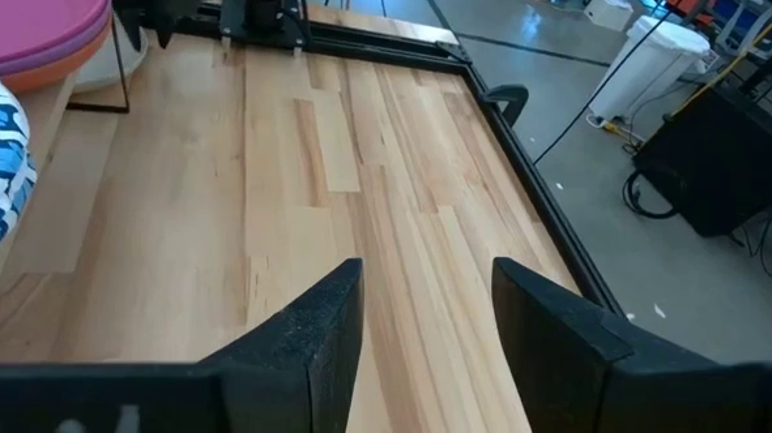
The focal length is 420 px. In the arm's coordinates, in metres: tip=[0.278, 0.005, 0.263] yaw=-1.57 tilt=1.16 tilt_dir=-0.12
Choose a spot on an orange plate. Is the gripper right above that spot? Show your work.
Orange plate: at (28, 80)
Going straight down, the gripper lands: below the picture
Offset right in the picture ≈ -0.218 m
Offset up in the picture ≈ 0.170 m
Picture right, in the arm's axes = (cos(yaw), sin(yaw)) = (cos(-1.57), sin(-1.57)) = (0.001, -1.000)
Picture up, in the arm's axes = (-sin(yaw), cos(yaw)) = (1.000, 0.001)
Move = offset right · picture right + offset up · picture up = -0.218 · (0.001, -1.000) + 0.170 · (1.000, 0.001) = (0.170, 0.218) m
Target = tip + move = (0.278, 0.005) + (0.170, 0.218) = (0.448, 0.223) m
Length of the move = √(0.170² + 0.218²) = 0.276 m
Lined up (within 0.02 m)? 0.276 ≥ 0.02, so no
